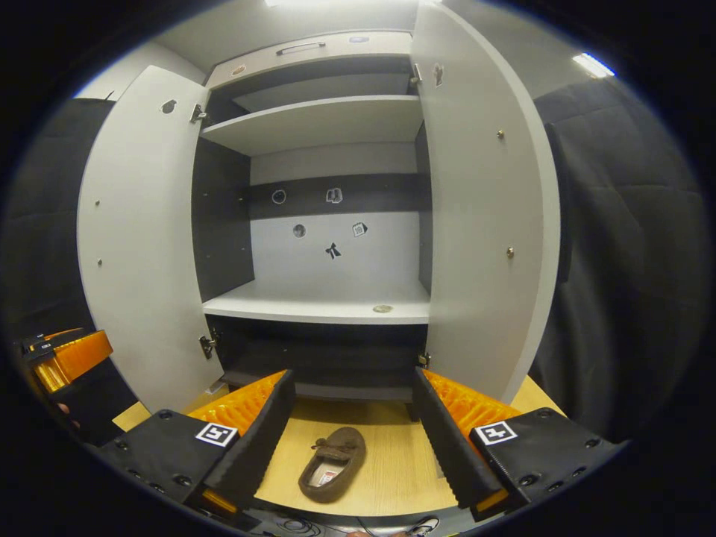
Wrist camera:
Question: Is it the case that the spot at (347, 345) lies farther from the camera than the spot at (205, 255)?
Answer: yep

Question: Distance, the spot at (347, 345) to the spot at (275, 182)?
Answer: Estimated: 58.1 centimeters.

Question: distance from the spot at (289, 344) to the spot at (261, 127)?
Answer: Roughly 65.6 centimeters in a straight line.

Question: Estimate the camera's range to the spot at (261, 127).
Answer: Close to 41.9 centimeters.

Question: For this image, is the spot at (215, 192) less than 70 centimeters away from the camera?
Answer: yep

